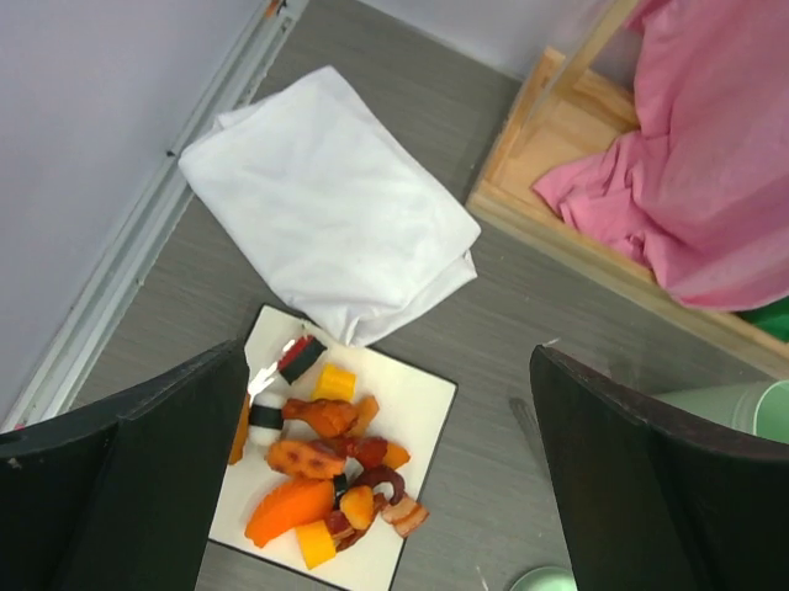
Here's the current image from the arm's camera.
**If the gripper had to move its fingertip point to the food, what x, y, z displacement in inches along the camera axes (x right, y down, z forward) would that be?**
[-2.3, 5.0, 10.5]

